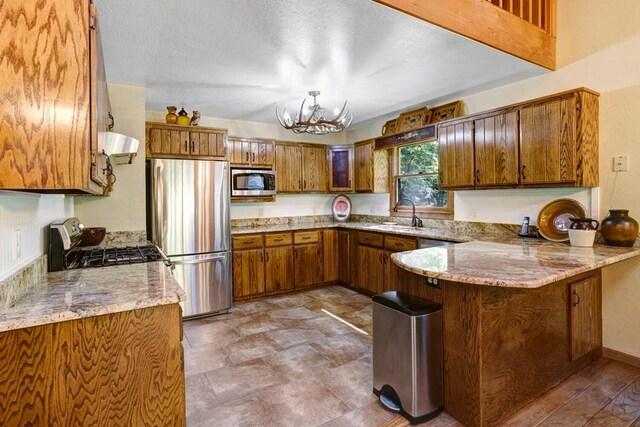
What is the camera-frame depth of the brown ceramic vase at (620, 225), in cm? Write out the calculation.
Edges: (600, 227), (639, 227)
True size across the line of sight ~ 29.6 cm
Size in pixels = 639 - 600 = 39 px
Focal length ~ 340 px
Distance from the camera = focal length * true size / size in pixels = 340 * 29.6 / 39 = 258.1 cm
